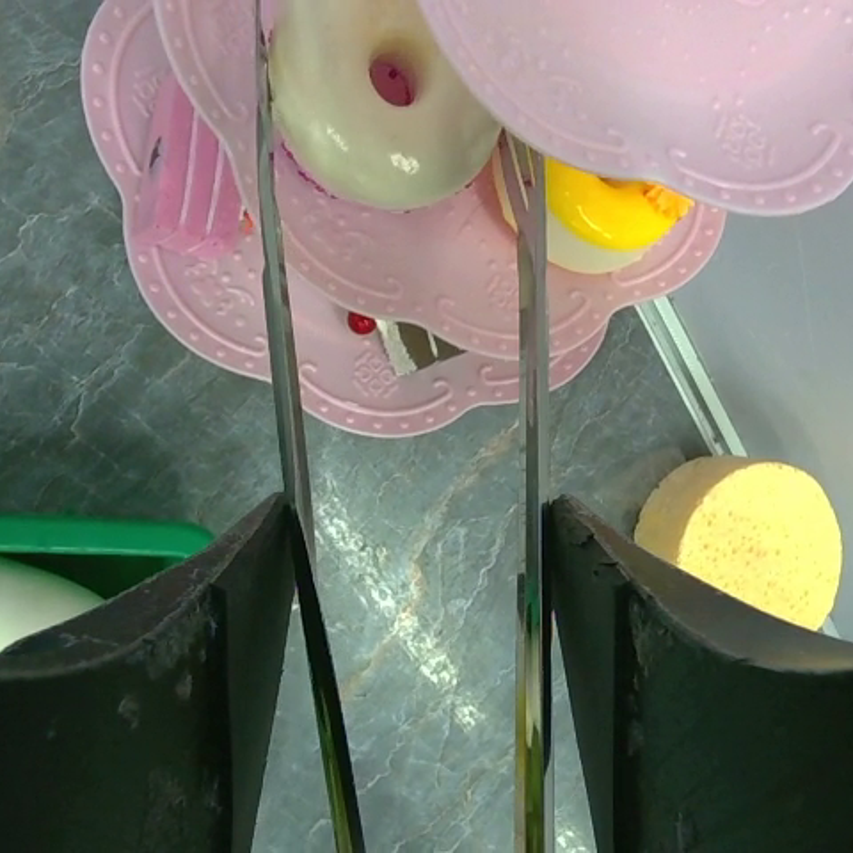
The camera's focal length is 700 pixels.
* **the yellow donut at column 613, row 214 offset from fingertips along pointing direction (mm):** 109
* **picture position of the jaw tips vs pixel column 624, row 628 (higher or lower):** higher
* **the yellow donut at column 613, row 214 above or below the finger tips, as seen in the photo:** above
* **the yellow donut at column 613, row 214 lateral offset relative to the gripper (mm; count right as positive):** 61
